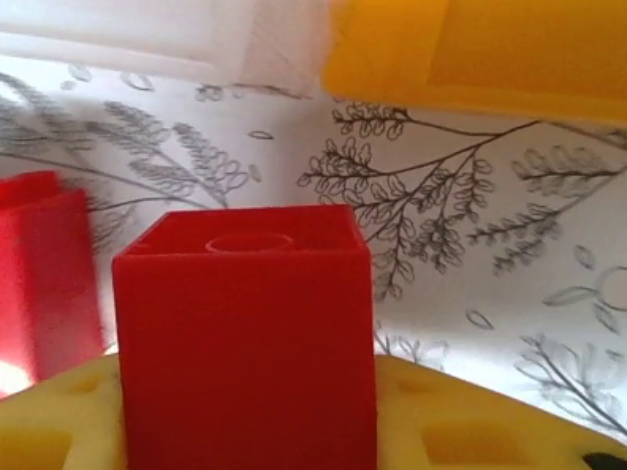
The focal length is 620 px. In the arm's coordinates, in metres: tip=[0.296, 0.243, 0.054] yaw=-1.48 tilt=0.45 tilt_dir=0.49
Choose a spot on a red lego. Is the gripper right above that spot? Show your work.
Red lego: at (243, 306)
Spot straight below the gripper: (250, 386)
Gap right in the picture ≈ 0.003 m
Gap up in the picture ≈ 0.018 m
Picture right, in the arm's axes = (cos(yaw), sin(yaw)) = (cos(-1.48), sin(-1.48)) = (0.091, -0.996)
Picture up, in the arm's axes = (-sin(yaw), cos(yaw)) = (0.996, 0.091)
Move = gap right × picture right + gap up × picture up = 0.003 × (0.091, -0.996) + 0.018 × (0.996, 0.091) = (0.018, -0.001) m
Goal = tip + move = (0.296, 0.243) + (0.018, -0.001) = (0.314, 0.242) m
Distance to move = √(0.018² + (-0.001)²) = 0.018 m
Lined up (within 0.02 m)? 0.018 < 0.02, so yes
